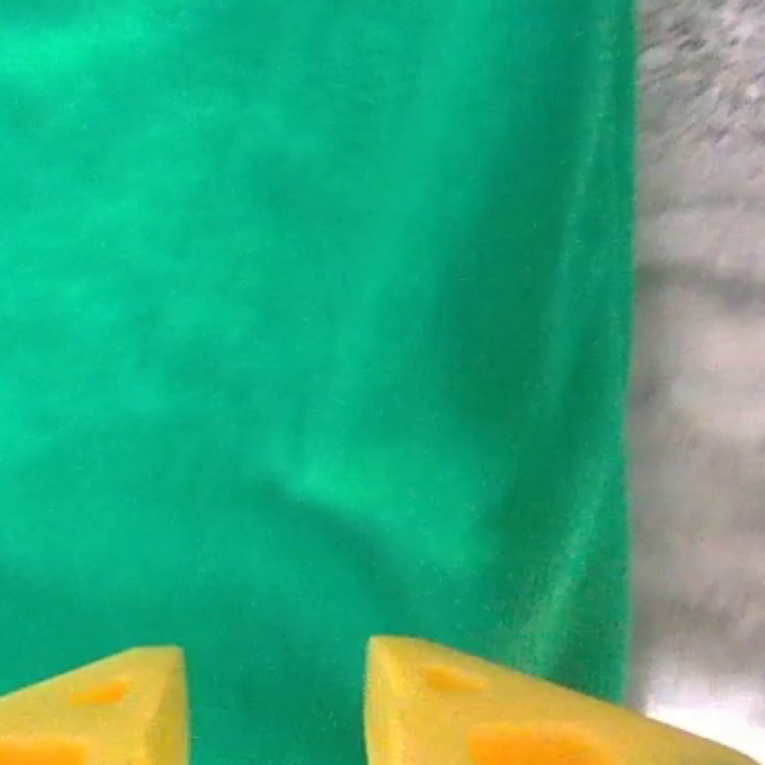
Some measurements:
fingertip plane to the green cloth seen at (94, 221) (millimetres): 60
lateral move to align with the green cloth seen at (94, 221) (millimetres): 27 left
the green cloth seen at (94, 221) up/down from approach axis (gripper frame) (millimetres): 33 up
